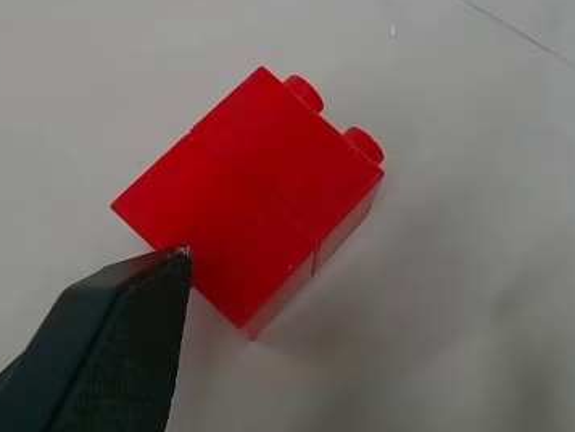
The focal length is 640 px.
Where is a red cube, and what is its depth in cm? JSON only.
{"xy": [266, 187], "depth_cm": 10.6}
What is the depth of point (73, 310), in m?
0.07
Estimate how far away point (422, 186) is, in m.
0.16
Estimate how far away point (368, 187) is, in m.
0.11
